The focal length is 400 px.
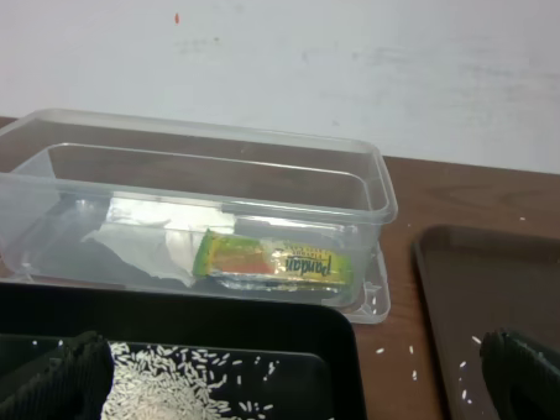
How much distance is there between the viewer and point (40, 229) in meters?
0.316

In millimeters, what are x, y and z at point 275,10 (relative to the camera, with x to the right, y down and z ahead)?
(-6, -261, 524)

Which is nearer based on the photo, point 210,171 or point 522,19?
point 210,171

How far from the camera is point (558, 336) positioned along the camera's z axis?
31.7cm

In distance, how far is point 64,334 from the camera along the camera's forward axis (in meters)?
0.288

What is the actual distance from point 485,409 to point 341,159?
233 mm

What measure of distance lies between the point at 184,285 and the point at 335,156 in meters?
0.182

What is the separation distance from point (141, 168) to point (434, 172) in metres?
0.402

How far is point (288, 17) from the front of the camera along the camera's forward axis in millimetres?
527

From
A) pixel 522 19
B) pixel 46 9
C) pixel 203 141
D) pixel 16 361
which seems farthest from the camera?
pixel 46 9

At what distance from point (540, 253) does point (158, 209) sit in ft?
1.264

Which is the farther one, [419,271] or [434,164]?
[434,164]

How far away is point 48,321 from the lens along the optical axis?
285 mm

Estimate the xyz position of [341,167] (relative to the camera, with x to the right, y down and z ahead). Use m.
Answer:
(0.060, -0.041, 0.388)

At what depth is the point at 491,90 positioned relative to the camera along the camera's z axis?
547 millimetres

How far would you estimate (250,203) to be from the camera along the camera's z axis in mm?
272

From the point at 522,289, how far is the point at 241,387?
27.3 cm

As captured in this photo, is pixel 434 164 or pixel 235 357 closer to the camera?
pixel 235 357

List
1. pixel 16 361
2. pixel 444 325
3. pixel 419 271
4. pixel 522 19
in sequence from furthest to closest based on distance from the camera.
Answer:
pixel 522 19, pixel 419 271, pixel 444 325, pixel 16 361

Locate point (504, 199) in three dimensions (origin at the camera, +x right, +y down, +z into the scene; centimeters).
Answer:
(29.9, -1.4, 51.9)

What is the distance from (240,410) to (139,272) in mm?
139

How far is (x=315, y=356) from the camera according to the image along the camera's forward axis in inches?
11.32

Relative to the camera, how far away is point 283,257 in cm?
31.8
